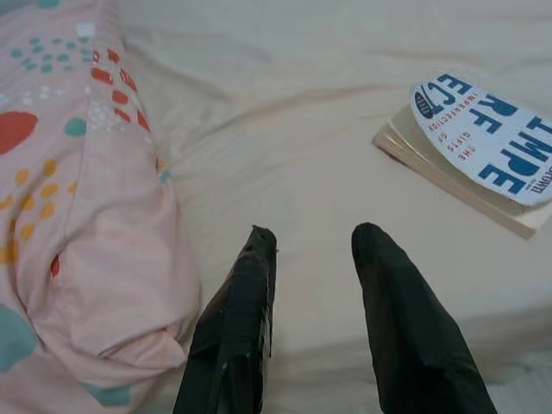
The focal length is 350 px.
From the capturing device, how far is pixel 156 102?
557 millimetres

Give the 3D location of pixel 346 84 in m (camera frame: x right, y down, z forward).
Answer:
(0.095, -0.181, 0.504)

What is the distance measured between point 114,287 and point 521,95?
50.2 centimetres

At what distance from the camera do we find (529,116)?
407 mm

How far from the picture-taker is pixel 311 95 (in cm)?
50.4

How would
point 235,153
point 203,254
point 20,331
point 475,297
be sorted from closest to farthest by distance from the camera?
point 20,331 → point 475,297 → point 203,254 → point 235,153

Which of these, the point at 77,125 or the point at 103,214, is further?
the point at 77,125

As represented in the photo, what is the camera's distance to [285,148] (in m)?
0.465

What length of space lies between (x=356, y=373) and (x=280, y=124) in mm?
323

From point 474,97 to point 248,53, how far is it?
348 millimetres

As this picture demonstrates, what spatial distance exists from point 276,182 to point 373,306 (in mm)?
363

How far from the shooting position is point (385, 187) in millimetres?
410

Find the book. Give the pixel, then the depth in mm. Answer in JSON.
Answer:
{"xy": [483, 143], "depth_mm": 385}

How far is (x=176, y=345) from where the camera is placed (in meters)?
0.276

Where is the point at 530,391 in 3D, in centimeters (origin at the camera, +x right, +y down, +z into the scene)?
(46.2, 33.3, 65.3)

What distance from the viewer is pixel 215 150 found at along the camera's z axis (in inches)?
19.09

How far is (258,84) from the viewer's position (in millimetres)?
535

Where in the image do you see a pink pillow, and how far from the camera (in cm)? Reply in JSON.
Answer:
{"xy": [59, 216], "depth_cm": 28.4}

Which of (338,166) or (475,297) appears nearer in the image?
(475,297)
